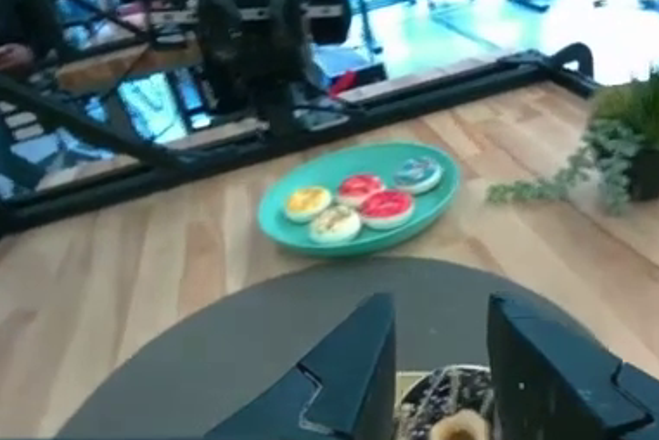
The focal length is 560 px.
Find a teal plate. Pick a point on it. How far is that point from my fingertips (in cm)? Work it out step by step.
Where the fingertips would meet: at (451, 323), depth ≈ 10.9 cm
Teal plate: at (379, 158), depth ≈ 61.3 cm
Forward = object depth - fingertip depth = 61.3 - 10.9 = 50.4 cm
Right of the fingertips ≈ -3.0 cm
Down from the fingertips ≈ -9.3 cm
Total distance = √(forward² + right² + down²) = √(50.4² + (-3.0)² + (-9.3)²) = 51.3 cm
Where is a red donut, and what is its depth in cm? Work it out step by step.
Location: (388, 210)
Edge pixels: (360, 209), (414, 209)
Span in the image = 414 - 360 = 54 px
Physical span ≈ 5.0 cm
Depth = focal length · physical span / span in the image = 560 · 5.0 / 54 = 51.9 cm
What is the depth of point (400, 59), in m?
3.780
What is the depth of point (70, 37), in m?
1.828
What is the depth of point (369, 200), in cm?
53.2
